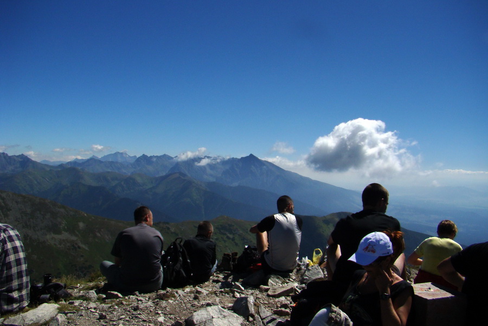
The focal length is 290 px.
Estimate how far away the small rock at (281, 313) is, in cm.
573.8
